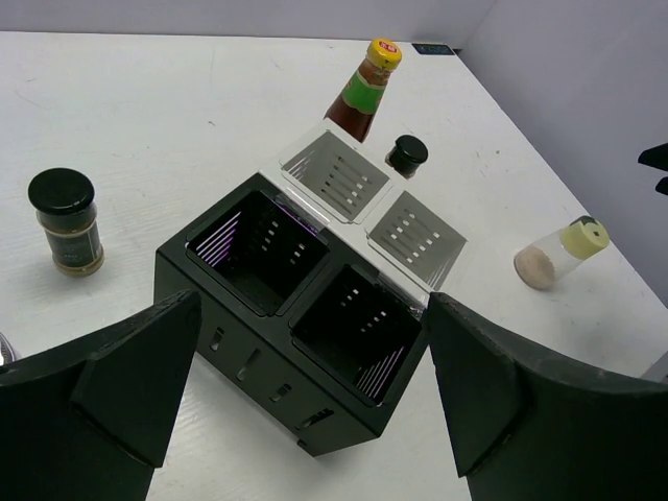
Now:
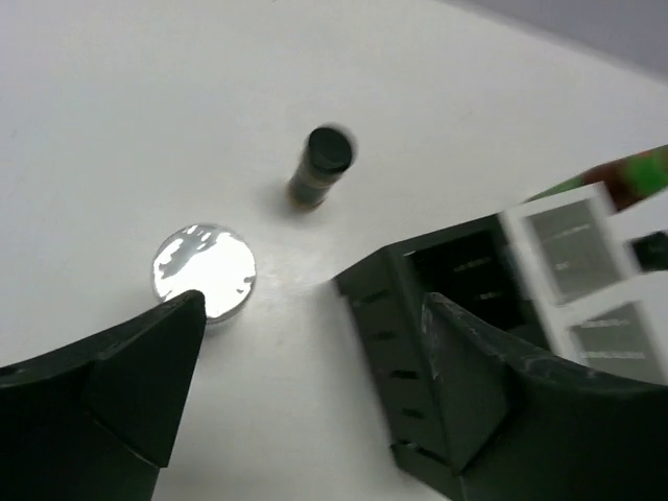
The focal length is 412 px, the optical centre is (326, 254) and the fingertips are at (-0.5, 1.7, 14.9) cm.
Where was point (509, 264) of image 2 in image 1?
[291, 208]
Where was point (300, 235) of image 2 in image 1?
[96, 299]
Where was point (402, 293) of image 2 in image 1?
[203, 288]
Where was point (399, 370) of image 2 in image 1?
[248, 356]
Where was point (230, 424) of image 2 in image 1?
out of view
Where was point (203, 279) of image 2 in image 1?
out of view
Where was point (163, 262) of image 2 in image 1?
out of view
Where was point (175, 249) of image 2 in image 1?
out of view
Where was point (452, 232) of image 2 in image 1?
[222, 205]
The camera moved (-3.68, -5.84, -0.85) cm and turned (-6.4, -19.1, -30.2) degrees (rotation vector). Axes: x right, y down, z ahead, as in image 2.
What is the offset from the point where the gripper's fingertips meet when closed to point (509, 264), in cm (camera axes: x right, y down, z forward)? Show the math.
In image 1: (291, 208)
Lens distortion: small
Without the rotation = (291, 208) rotated by (6.4, 19.1, 30.2) degrees = (468, 185)
Disparity in y = 185 − 264 = -79 px
Pixels from centre = 185 − 254 = -69 px
Depth = (focal length × move down − pixels from centre × move ahead) ÷ disparity = (412 × (-5.84) − (-69) × (-0.85)) ÷ (-79) = (-2406.08 − 58.65) ÷ (-79) = -2464.73 ÷ (-79) = 31.2 cm
Right of the camera ≈ 14.1 cm
Down from the camera ≈ 0.8 cm
Offset = (right, down, depth) − fingertips = (14.1, 0.8, 31.2) − (-0.5, 1.7, 14.9) = (14.6, -0.9, 16.3) cm
Would closing now pinch that exact spot? no
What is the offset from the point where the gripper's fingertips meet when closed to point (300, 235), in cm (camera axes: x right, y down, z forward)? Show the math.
In image 1: (96, 299)
Lens distortion: small
Without the rotation = (96, 299) rotated by (6.4, 19.1, 30.2) degrees = (265, 176)
Disparity in y = 176 − 235 = -59 px
Pixels from centre = 176 − 254 = -78 px
Depth = (focal length × move down − pixels from centre × move ahead) ÷ disparity = (412 × (-5.84) − (-78) × (-0.85)) ÷ (-59) = (-2406.08 − 66.3) ÷ (-59) = -2472.38 ÷ (-59) = 41.9 cm
Right of the camera = (x − centre x) × depth ÷ focal length = (300 − 326) × 41.9 ÷ 412 = -2.6 cm
Down from the camera = (y − centre y) × depth ÷ focal length = (235 − 254) × 41.9 ÷ 412 = -1.9 cm
Offset = (right, down, depth) − fingertips = (-2.6, -1.9, 41.9) − (-0.5, 1.7, 14.9) = (-2.1, -3.6, 27.0) cm
Would closing now pinch that exact spot? no
